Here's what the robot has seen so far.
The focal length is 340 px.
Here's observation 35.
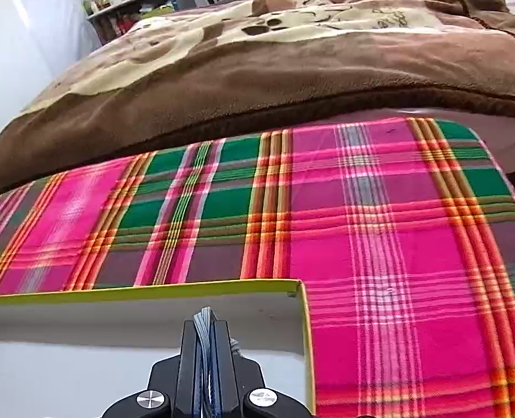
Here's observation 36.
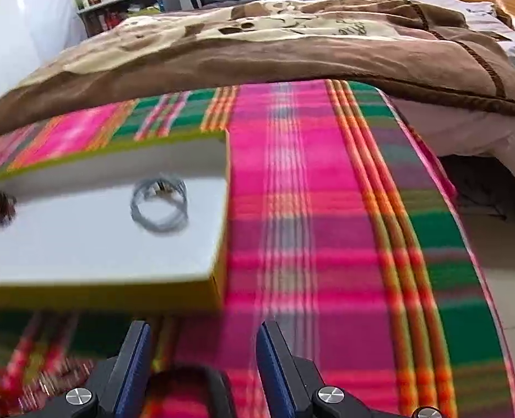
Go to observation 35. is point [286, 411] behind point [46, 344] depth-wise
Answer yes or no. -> No.
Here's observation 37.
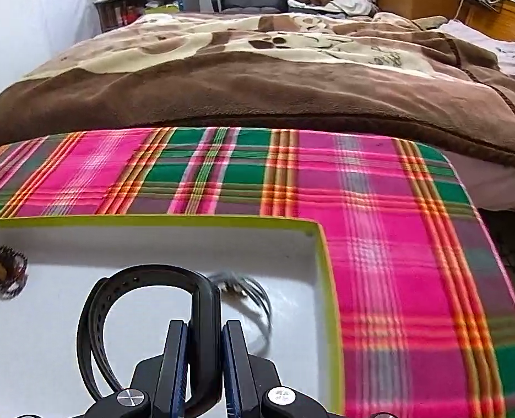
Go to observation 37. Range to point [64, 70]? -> Roughly 75.8 centimetres from the viewpoint.
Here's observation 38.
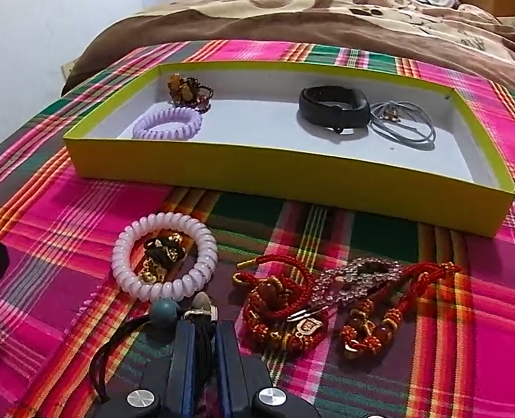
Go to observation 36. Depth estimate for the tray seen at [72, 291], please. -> It's about 16.0 centimetres away.
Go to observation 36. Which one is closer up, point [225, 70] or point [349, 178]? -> Point [349, 178] sits closer.
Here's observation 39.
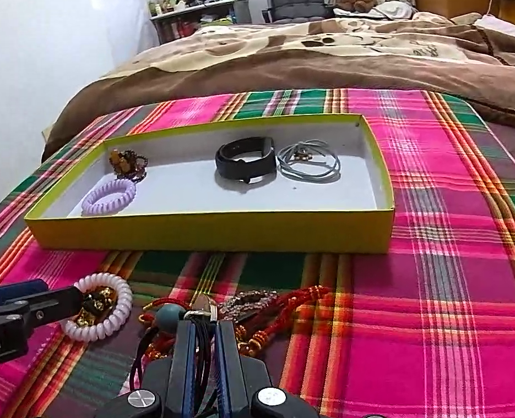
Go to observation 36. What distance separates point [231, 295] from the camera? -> I'd estimate 18.5 centimetres.
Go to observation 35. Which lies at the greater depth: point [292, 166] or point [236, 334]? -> Point [292, 166] is further away.
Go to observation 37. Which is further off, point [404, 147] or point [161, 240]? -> That would be point [404, 147].
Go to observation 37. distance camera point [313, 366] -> About 17.1 centimetres from the camera.
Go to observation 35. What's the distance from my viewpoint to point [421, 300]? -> 16.8 centimetres from the camera.
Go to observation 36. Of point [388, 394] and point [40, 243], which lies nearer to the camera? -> That's point [388, 394].
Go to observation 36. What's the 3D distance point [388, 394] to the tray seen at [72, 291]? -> About 17.2 centimetres apart.
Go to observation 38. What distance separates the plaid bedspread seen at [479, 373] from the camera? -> The camera is 10.9 centimetres from the plaid bedspread seen at [479, 373].
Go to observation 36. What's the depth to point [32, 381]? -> Its depth is about 14.3 centimetres.
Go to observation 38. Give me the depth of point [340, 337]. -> Close to 12.6 centimetres.
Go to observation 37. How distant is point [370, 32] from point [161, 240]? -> 127.2 centimetres or so.
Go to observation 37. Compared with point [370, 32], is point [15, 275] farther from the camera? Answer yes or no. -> No.
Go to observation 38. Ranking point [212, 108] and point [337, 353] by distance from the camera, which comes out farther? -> Point [212, 108] is more distant.
